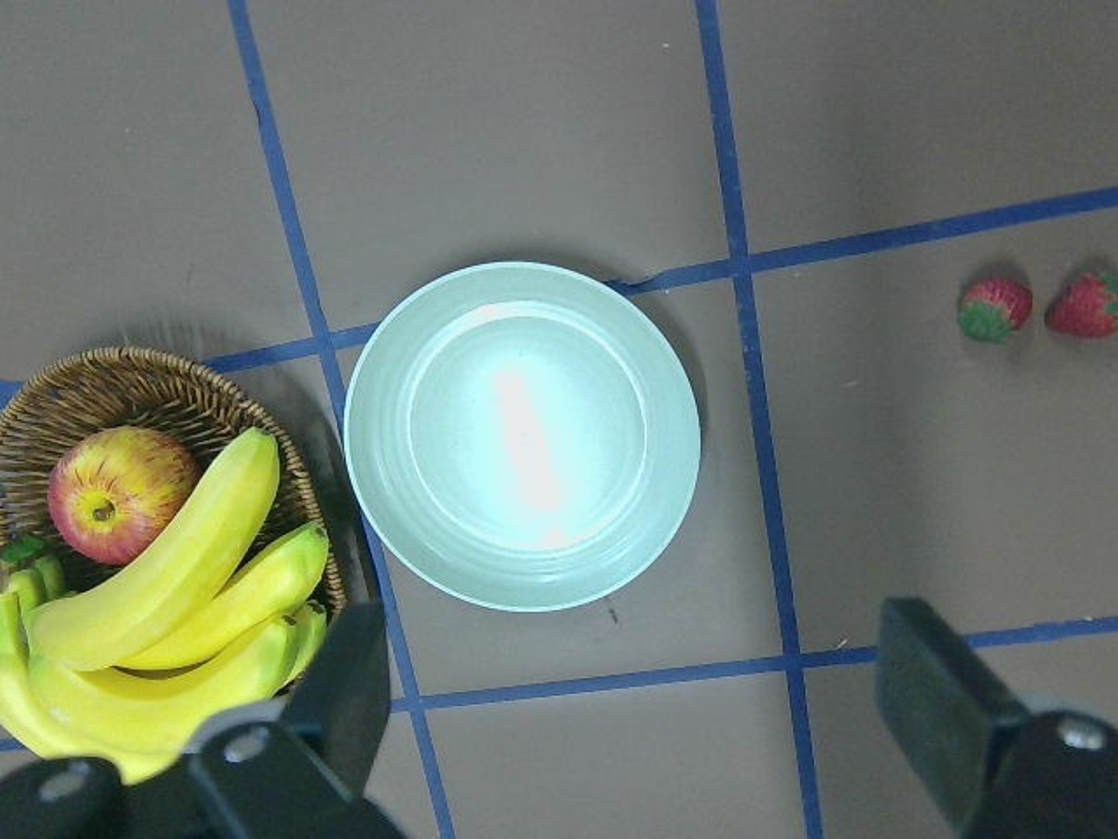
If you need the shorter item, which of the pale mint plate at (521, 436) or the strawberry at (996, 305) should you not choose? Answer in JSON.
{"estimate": "the pale mint plate"}

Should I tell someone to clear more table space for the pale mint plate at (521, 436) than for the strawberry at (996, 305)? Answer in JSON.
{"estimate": "yes"}

